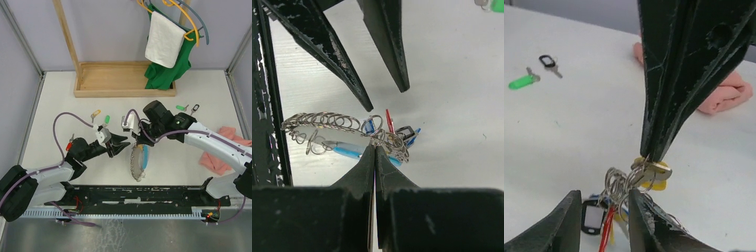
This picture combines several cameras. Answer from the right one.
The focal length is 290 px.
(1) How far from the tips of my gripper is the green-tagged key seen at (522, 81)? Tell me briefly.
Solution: About 0.413 metres.
